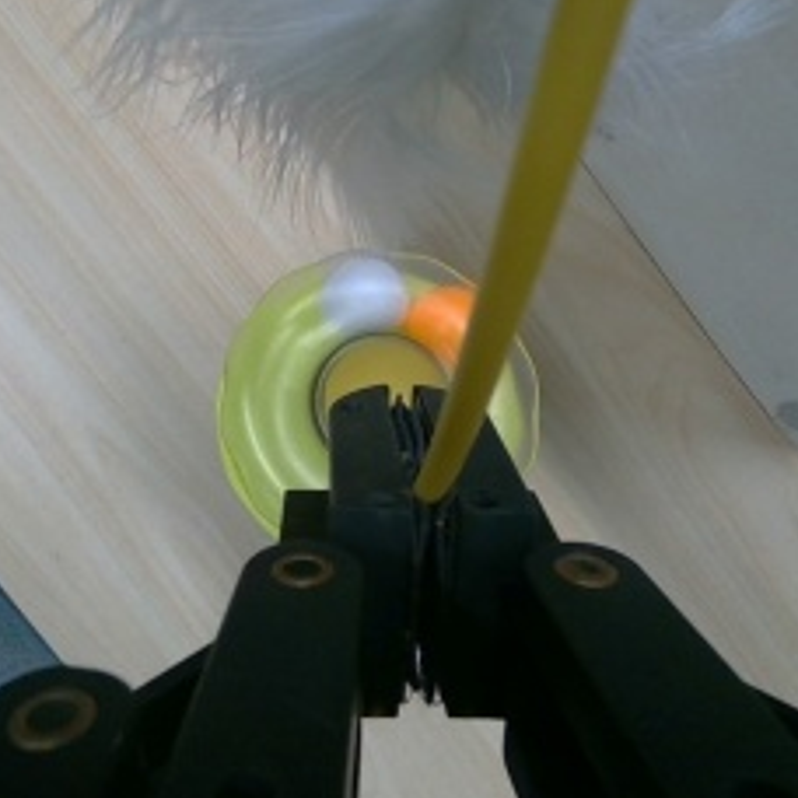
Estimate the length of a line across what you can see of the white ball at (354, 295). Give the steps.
Physical size ≈ 1.8 cm
Endpoints: (323, 295), (404, 295)
Size in pixels = 404 - 323 = 81 px
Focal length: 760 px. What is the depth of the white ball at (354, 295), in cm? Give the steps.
Distance = focal length × physical size / size in pixels = 760 × 1.8 / 81 = 16.9 cm
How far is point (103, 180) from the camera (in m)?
0.29
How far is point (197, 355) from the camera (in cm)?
29.1
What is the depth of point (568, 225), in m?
0.29
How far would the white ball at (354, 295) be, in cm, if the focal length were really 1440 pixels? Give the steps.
Distance = focal length × physical size / size in pixels = 1440 × 1.8 / 81 = 32.0 cm
